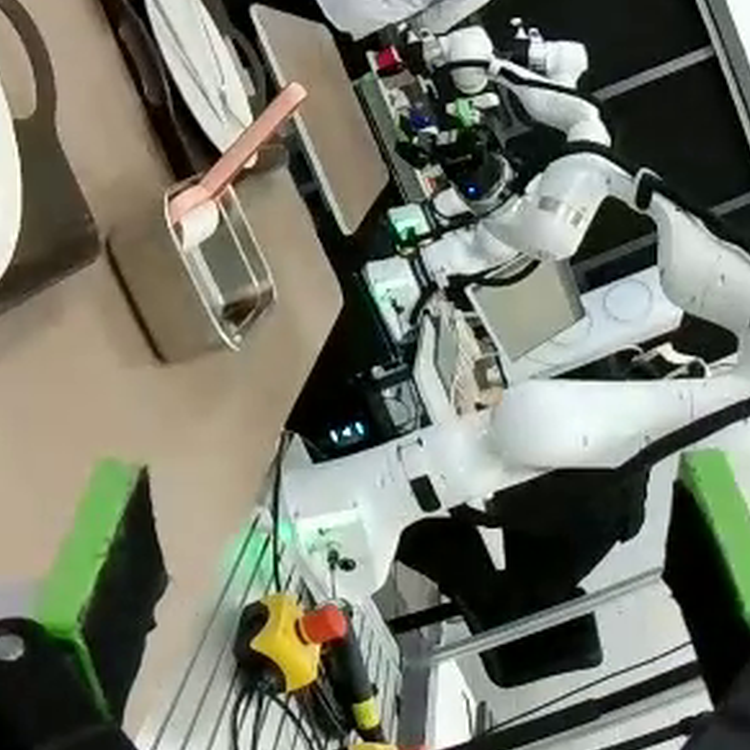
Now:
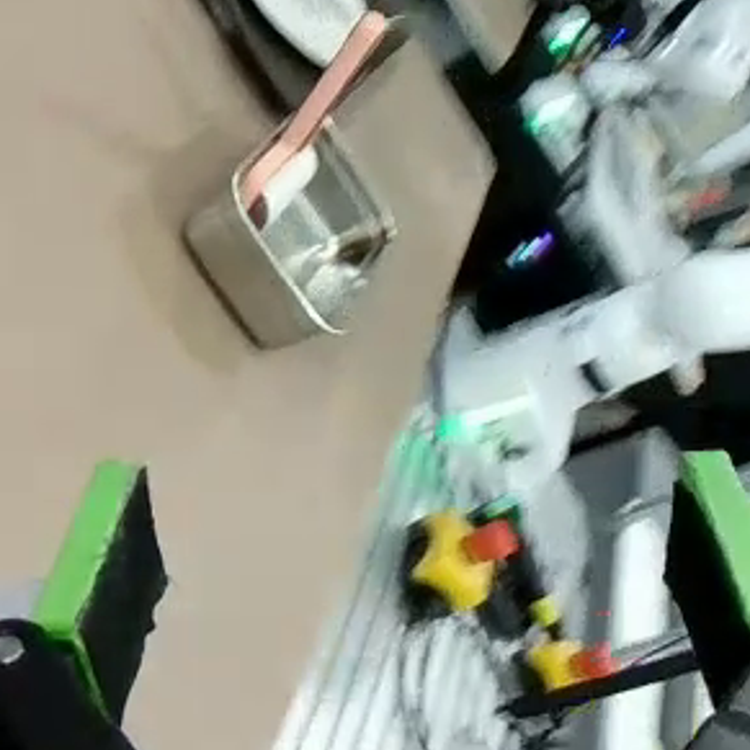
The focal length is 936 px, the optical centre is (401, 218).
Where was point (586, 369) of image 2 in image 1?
[418, 485]
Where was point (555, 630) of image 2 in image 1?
[373, 734]
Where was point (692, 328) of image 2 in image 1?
[520, 448]
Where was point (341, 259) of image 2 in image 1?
[226, 314]
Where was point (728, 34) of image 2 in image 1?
[569, 196]
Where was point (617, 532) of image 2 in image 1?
[428, 666]
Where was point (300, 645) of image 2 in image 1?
[179, 624]
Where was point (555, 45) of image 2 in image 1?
[397, 227]
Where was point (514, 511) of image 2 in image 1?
[343, 610]
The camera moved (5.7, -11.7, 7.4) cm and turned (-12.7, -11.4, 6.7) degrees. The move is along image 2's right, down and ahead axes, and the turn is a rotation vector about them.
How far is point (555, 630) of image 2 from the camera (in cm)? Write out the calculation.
Match in image 1: (373, 734)
Lens distortion: too large to triangulate
Estimated depth: about 102.4 cm
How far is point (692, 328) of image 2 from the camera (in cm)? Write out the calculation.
Match in image 1: (520, 448)
Lens distortion: too large to triangulate
Estimated depth: about 98.5 cm
